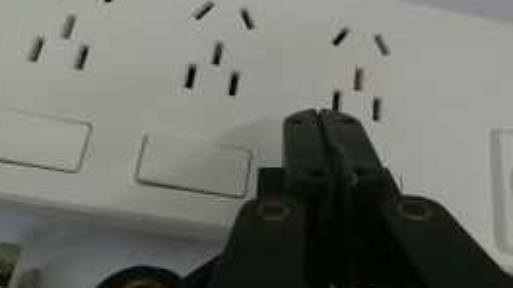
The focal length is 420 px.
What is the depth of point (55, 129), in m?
0.113
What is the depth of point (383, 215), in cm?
7.3
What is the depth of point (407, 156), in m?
0.125
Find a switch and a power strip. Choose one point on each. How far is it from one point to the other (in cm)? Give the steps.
Switch: pixel (185, 164), depth ≈ 11.5 cm
Power strip: pixel (100, 67), depth ≈ 12.1 cm
Offset across the image ≈ 3.8 cm
Depth offset = 12.1 − 11.5 = 0.6 cm
Distance = √(offset across the image² + depth offset²) = √(3.8² + 0.6²) = 3.8 cm
